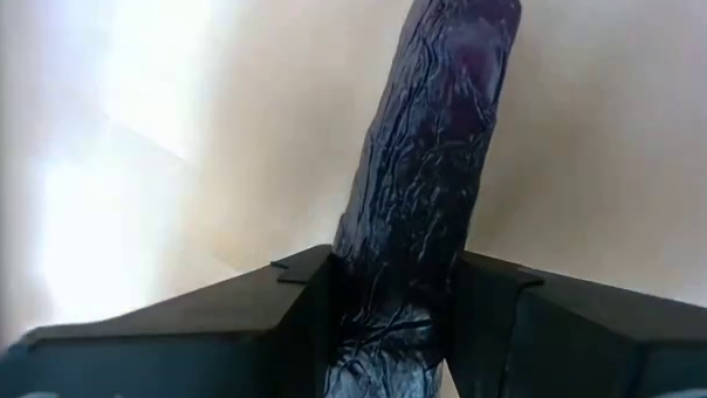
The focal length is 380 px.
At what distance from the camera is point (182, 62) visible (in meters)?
0.13

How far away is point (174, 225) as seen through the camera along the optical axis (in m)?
0.15

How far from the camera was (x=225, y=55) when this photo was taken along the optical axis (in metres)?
0.12

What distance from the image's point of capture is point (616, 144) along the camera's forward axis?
0.10 meters

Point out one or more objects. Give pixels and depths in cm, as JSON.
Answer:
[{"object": "purple eggplant", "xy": [426, 199], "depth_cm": 8.3}]

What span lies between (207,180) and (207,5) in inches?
2.34

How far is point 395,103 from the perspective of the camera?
8.1cm

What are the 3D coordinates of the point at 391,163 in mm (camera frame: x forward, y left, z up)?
(82, -8, 8)

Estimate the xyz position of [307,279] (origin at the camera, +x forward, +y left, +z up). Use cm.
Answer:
(6.8, 0.8, -1.4)

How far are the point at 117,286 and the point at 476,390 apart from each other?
0.16 metres

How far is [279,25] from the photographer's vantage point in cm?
11.6

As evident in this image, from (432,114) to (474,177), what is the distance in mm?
17

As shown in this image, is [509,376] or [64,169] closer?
[509,376]

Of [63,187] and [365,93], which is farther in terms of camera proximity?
[63,187]

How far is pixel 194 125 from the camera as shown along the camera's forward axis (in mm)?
136

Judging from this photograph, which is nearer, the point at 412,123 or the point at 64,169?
the point at 412,123

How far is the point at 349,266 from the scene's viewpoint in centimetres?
8.8

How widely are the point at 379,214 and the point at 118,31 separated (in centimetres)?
12.3
